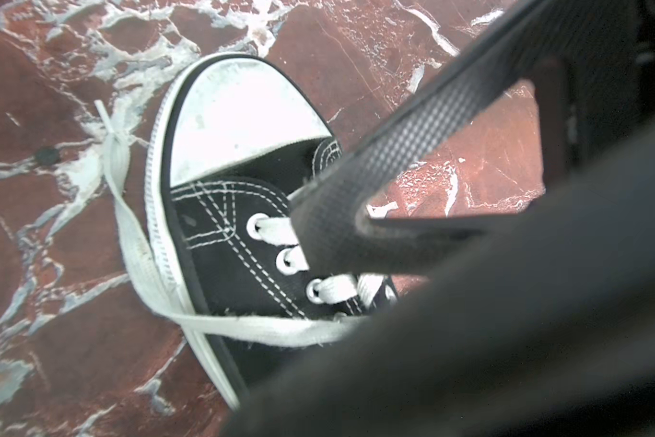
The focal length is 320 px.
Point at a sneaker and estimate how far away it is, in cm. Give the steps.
Location: (241, 140)
Endpoints: (178, 78), (295, 356)
Apparent size = √((295 - 178)² + (356 - 78)²) = 302 px
Actual size ≈ 11.1 cm
Depth = focal length · actual size / apparent size = 320 · 11.1 / 302 = 11.8 cm
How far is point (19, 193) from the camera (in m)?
0.126
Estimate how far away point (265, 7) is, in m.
0.208
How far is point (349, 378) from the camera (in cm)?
4.1
